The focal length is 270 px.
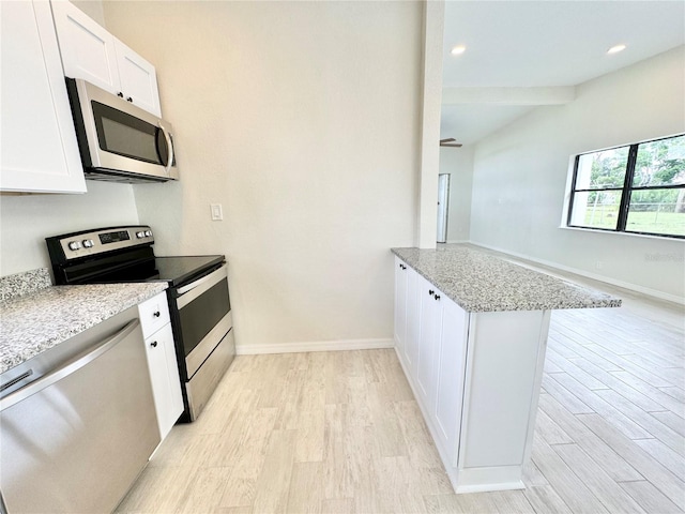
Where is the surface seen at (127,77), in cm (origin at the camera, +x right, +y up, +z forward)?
(-130, 108, 165)

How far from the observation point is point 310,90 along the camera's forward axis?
2021mm

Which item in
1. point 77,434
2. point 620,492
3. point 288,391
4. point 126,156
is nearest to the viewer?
point 77,434

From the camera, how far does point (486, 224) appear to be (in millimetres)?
7414

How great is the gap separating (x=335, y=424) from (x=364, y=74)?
7.79ft

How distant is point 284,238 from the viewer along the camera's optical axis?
221cm

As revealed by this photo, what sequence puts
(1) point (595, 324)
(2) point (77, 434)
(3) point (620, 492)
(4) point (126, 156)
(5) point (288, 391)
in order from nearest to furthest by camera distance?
(2) point (77, 434) < (3) point (620, 492) < (4) point (126, 156) < (5) point (288, 391) < (1) point (595, 324)

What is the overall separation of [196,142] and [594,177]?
563 centimetres

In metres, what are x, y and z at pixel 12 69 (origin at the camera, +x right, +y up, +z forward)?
(-1.27, 0.73, 1.05)

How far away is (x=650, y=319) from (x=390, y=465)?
11.0 feet

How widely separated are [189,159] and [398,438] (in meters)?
2.33

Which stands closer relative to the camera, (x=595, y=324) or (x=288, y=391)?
(x=288, y=391)

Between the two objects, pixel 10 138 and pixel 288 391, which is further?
pixel 288 391

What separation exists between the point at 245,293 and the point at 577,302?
83.3 inches

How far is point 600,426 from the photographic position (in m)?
1.54

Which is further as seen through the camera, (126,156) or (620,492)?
(126,156)

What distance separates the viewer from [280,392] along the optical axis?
1891 millimetres

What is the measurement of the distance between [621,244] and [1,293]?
20.1 ft

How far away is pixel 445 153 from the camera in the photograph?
315 inches

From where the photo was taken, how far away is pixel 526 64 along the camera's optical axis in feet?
11.9

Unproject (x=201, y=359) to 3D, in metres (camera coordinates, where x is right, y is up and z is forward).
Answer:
(-0.89, -0.65, 1.73)

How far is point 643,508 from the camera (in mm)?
1127

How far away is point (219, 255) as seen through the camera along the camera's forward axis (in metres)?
2.16
